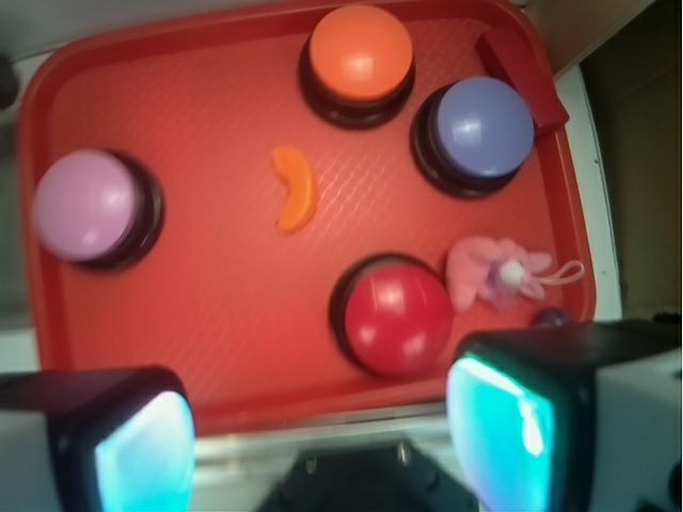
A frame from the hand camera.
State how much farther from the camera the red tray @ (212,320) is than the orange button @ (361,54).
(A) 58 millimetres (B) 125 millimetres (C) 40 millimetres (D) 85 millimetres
C
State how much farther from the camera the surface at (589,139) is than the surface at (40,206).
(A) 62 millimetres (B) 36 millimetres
A
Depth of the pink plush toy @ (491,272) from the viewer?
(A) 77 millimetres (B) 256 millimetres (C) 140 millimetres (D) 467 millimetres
B
